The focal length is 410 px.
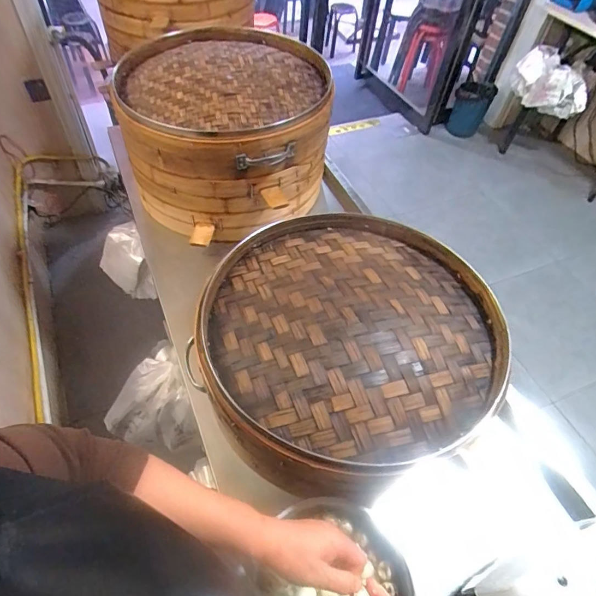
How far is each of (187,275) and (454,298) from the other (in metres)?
0.670

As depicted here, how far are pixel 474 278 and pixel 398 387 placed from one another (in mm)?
292

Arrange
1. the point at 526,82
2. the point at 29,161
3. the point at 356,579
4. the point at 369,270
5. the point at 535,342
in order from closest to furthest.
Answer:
1. the point at 356,579
2. the point at 369,270
3. the point at 29,161
4. the point at 535,342
5. the point at 526,82

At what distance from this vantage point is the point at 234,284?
0.739 meters

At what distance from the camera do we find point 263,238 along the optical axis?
31.86 inches

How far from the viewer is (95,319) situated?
1840 millimetres

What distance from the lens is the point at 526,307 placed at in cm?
219.1

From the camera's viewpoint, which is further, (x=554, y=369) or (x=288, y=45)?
(x=554, y=369)

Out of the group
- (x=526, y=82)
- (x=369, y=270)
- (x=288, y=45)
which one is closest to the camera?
(x=369, y=270)

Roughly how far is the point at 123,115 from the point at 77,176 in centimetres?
123.9

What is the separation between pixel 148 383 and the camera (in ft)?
3.074

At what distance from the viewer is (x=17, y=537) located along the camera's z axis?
204 mm

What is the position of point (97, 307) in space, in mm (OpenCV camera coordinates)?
(-925, 46, 1843)

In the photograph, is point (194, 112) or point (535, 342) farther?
point (535, 342)

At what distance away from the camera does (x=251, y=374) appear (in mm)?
619

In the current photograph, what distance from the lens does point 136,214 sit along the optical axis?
1086 millimetres

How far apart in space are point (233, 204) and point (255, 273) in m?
0.262

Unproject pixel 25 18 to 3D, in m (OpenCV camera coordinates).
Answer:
(-0.854, -0.871, 1.297)

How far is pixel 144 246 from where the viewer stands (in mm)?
1128

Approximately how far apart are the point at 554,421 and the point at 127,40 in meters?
2.000

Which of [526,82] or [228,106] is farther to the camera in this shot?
[526,82]

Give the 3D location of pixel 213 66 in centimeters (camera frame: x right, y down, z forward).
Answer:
(-18.3, -49.3, 91.0)

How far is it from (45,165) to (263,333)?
163.9 centimetres
